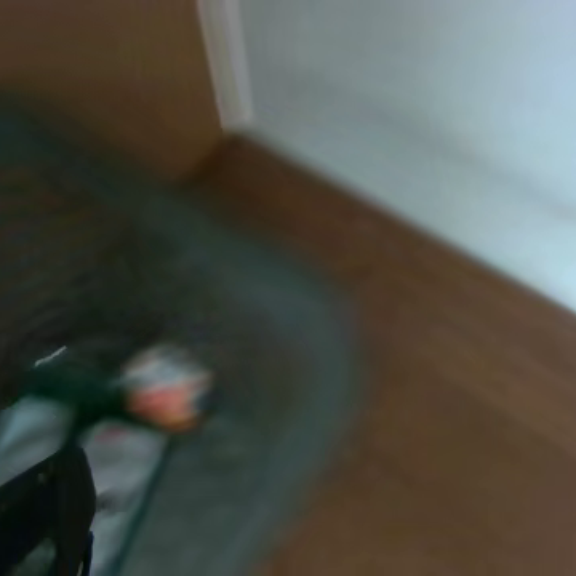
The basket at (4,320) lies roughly 387 mm from the fingertips.
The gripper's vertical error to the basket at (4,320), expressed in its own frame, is 123 mm down.
